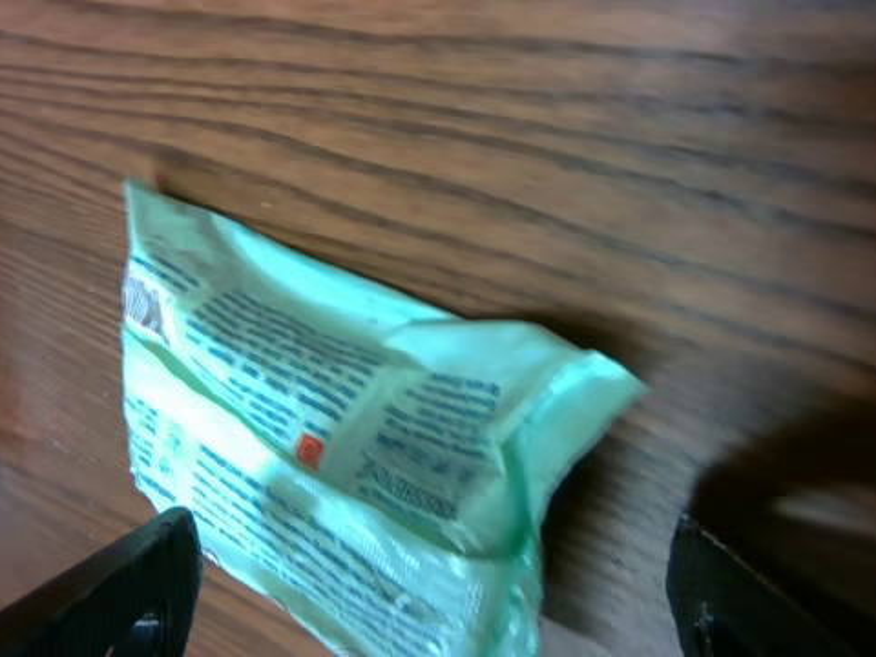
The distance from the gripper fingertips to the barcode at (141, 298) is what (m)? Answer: 0.085 m
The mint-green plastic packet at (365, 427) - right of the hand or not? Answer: Nope
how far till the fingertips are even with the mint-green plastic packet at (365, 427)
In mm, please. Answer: 14 mm
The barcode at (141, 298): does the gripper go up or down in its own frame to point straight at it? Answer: Up
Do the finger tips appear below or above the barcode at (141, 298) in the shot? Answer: Below
